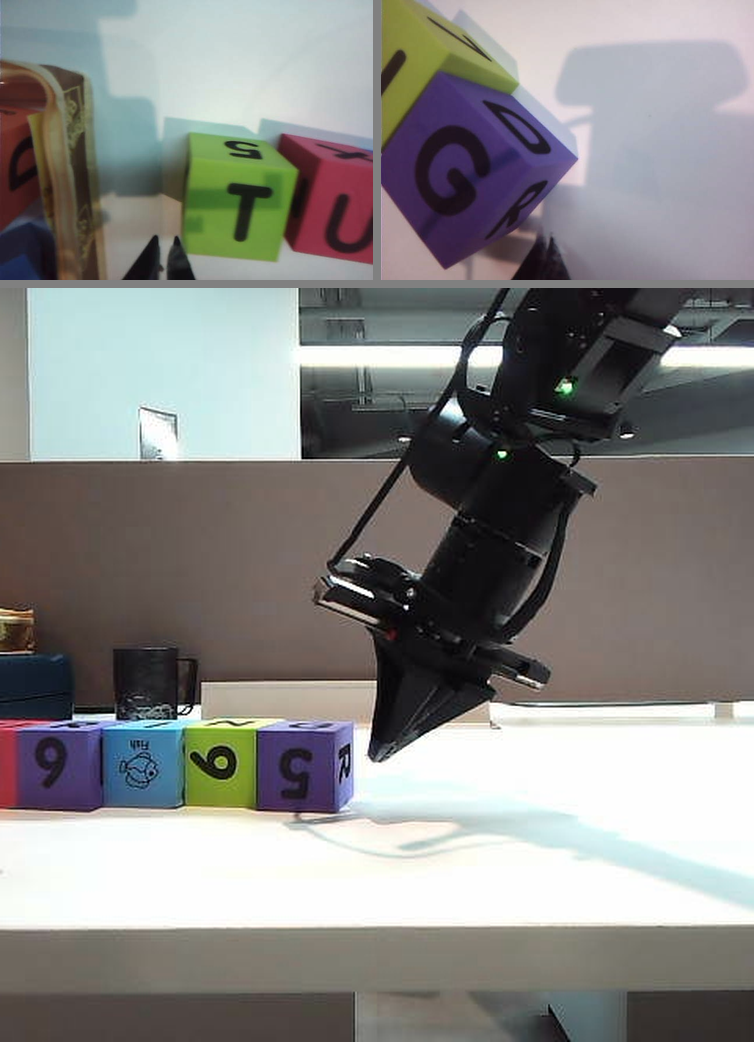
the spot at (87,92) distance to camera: 16 centimeters
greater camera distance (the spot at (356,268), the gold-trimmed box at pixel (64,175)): the spot at (356,268)
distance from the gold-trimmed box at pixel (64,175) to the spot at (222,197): 8 centimeters
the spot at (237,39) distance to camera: 16 centimeters
